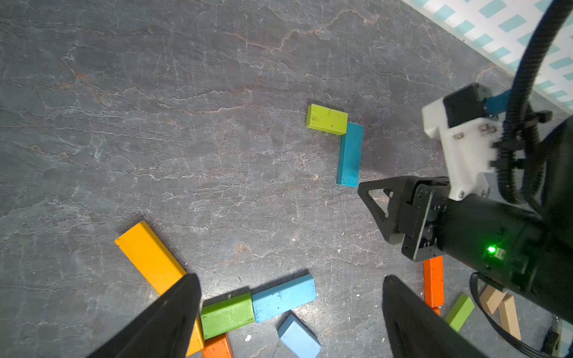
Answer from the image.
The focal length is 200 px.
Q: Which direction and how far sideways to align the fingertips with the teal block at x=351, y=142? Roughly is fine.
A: right 9cm
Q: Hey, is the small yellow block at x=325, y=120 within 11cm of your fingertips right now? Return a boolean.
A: false
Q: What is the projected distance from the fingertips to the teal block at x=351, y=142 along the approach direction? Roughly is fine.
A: about 23cm
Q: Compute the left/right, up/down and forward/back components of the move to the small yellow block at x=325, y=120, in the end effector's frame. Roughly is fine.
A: right 5cm, then up 2cm, then forward 23cm
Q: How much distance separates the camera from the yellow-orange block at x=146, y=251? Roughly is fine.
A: about 22cm
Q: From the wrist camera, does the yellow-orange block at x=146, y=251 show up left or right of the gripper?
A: left
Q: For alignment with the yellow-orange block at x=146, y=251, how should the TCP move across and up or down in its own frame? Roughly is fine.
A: left 16cm, then down 8cm
